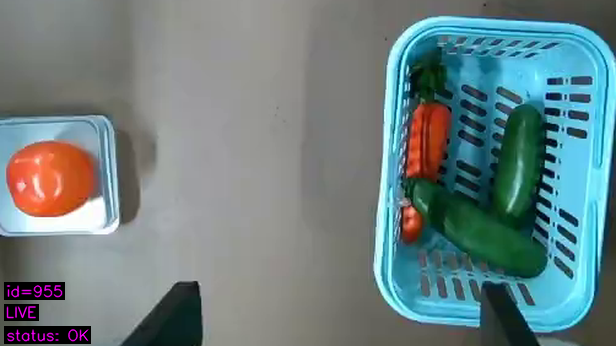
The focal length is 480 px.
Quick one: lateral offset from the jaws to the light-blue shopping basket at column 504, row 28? 12.5 cm right or so.
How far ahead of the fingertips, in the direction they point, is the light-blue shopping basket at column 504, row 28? About 27.2 cm along the axis.
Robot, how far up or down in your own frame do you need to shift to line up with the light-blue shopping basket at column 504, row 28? Jog 10.4 cm up.
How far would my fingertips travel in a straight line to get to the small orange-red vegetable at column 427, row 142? Distance is 38.4 cm.
